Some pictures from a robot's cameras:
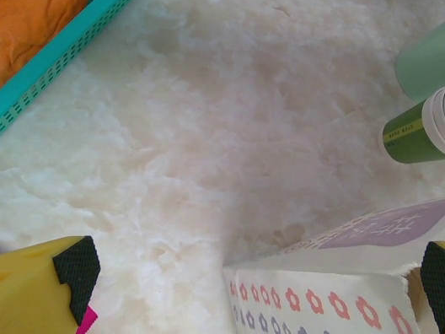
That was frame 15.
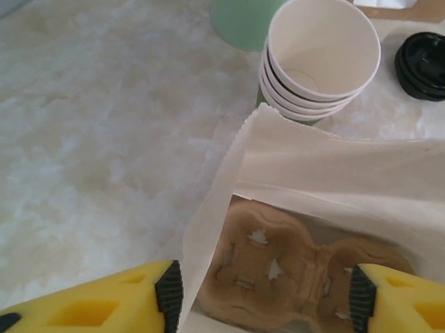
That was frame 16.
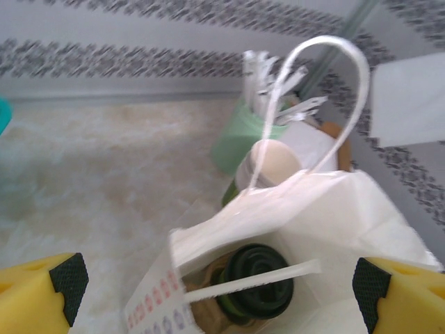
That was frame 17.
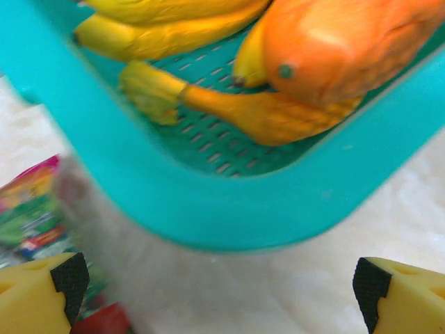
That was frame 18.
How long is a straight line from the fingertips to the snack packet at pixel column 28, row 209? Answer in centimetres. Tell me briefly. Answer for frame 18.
I'd put it at 10 cm.
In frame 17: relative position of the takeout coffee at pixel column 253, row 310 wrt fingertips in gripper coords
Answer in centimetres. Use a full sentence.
I'd say 4 cm to the right, 21 cm down and 14 cm forward.
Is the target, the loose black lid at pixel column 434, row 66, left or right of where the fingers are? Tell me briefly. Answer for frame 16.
The answer is right.
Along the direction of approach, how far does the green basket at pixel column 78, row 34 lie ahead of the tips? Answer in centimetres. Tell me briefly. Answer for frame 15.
20 cm or so.
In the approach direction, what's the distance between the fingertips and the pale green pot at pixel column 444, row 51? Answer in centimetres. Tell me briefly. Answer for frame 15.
Looks like 37 cm.
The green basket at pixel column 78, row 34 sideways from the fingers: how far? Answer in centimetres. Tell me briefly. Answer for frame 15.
My estimate is 15 cm to the left.
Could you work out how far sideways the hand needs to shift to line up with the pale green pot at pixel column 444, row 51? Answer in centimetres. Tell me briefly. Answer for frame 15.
Close to 24 cm to the right.
